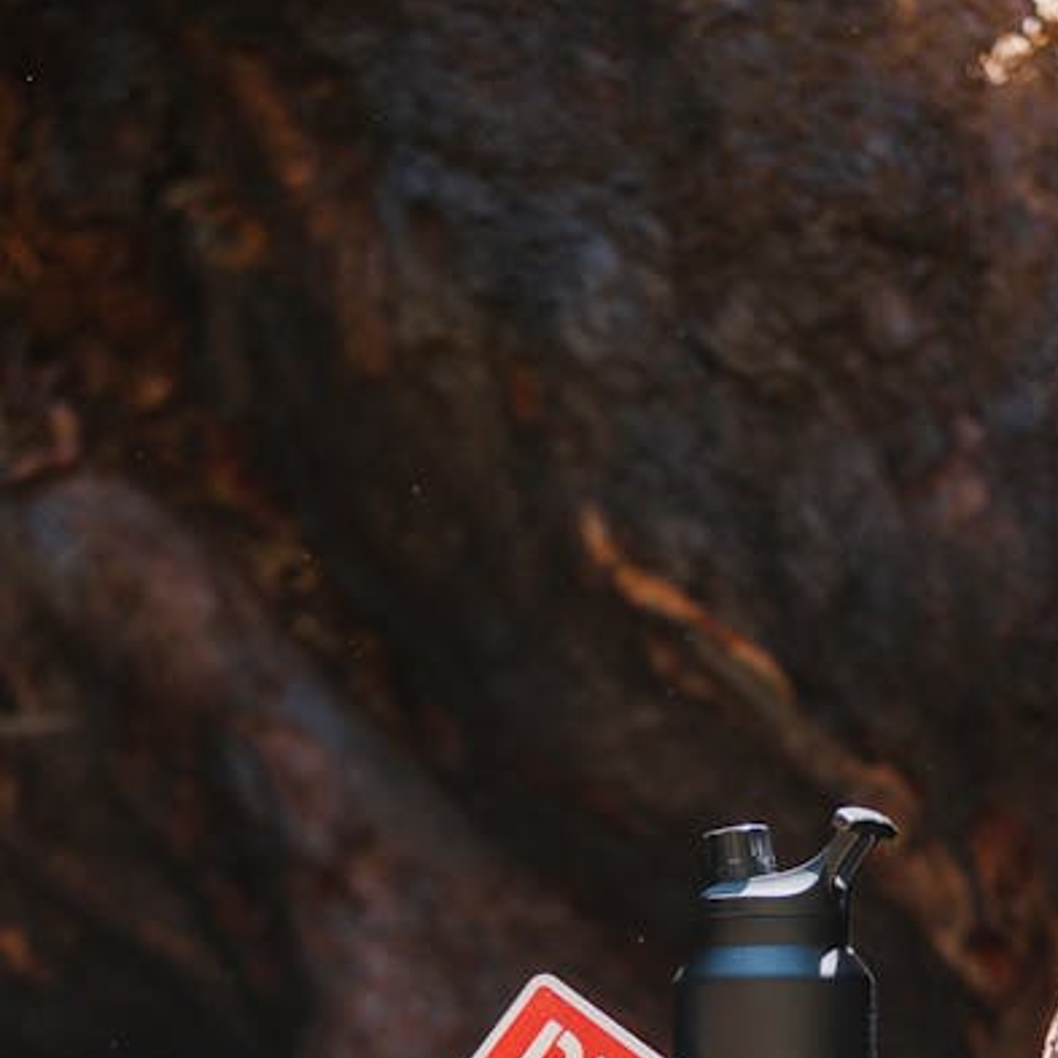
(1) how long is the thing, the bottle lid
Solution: around 0.10 m
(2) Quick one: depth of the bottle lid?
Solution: around 1.53 m
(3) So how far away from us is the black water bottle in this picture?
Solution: around 1.52 m
